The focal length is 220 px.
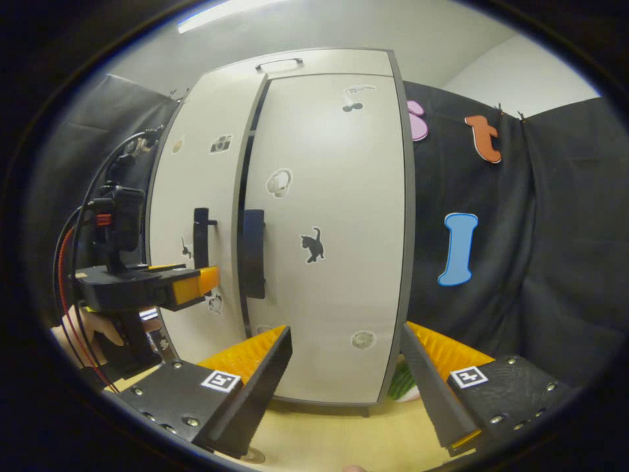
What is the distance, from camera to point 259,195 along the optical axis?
0.319 m

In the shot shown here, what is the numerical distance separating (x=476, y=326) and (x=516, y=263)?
365mm

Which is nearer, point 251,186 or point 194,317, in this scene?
point 194,317

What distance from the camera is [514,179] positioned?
56.2 centimetres

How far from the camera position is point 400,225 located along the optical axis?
0.287 meters

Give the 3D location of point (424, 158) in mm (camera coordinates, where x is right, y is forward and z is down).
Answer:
(377, 618, -312)

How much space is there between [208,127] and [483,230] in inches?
35.14

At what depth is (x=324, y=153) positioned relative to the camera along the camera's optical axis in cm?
30.2

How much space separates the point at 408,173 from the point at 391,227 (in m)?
0.100

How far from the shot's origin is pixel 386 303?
11.53 inches

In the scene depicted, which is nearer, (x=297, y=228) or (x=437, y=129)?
(x=297, y=228)

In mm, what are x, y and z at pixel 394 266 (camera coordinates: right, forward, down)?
(117, 290, 51)

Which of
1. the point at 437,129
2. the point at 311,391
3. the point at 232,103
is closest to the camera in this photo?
the point at 232,103

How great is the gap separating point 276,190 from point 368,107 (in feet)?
0.736

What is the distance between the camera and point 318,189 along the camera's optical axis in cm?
30.5

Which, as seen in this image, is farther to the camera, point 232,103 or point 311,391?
point 311,391

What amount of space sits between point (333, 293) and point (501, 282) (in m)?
0.811

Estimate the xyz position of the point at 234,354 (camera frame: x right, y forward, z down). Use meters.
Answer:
(-0.051, 0.101, 0.079)

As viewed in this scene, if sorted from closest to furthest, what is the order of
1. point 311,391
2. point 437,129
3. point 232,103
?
point 232,103 < point 311,391 < point 437,129

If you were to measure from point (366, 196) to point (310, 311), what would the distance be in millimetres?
216

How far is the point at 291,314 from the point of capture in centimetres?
31.5

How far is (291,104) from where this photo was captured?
312 millimetres

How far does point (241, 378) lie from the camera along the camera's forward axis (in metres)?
0.072
